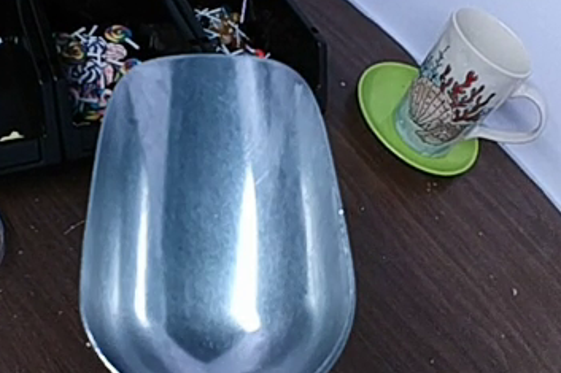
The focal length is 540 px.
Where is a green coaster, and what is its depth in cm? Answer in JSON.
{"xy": [383, 83], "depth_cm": 56.9}
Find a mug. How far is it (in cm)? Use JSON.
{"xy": [475, 67], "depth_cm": 42.7}
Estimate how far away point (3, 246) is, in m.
0.361
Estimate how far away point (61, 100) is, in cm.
36.4
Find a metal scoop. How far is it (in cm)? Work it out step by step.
Pixel: (221, 296)
Edge pixels: (81, 294), (355, 294)
Size in the image = 355 - 81 = 274 px
Actual size ≈ 5.9 cm
Distance from the camera = focal length × actual size / size in the image = 540 × 5.9 / 274 = 11.6 cm
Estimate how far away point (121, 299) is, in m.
0.112
